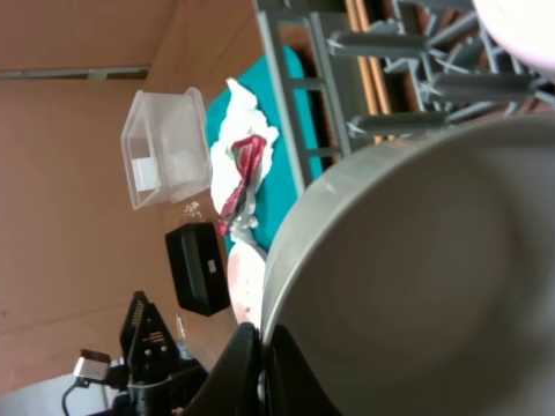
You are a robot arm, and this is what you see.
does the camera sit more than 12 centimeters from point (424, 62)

yes

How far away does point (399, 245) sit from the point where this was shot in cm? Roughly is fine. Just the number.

13

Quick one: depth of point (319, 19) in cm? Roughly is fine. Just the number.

28

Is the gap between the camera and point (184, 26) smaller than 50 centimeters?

no

